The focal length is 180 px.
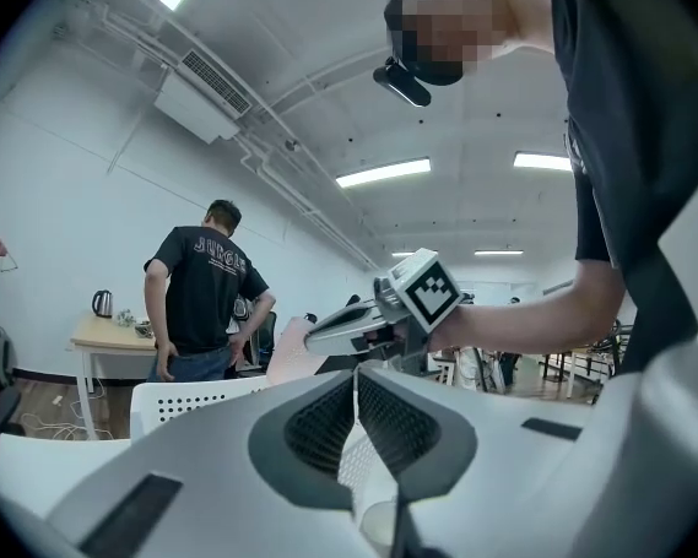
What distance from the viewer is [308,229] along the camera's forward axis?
12.637ft

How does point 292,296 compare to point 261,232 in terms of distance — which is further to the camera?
point 292,296

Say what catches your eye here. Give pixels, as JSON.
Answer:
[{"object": "cup", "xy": [379, 525]}, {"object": "kettle", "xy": [102, 304]}]

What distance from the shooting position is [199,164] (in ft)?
5.930

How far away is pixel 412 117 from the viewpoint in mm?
1984

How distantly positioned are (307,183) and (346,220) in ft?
5.229

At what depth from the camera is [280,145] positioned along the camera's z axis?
89.81 inches

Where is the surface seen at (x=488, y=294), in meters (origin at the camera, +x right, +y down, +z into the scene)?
(4.087, 0.481, 4.633)

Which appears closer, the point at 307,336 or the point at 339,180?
the point at 307,336

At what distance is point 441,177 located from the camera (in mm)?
3090

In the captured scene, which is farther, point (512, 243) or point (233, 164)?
point (512, 243)

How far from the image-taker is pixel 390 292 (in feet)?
0.754

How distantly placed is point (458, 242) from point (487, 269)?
1270mm

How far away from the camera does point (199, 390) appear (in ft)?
0.822

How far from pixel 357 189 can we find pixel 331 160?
40.01 inches

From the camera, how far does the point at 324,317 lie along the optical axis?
14.231ft

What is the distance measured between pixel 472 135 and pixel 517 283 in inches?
176.35

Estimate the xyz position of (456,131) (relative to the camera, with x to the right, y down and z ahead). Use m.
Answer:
(1.573, -2.176, 2.047)
